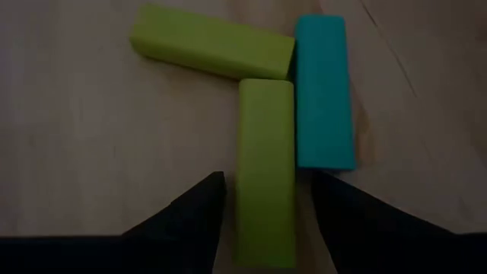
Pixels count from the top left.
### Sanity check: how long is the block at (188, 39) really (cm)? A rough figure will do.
approximately 8 cm

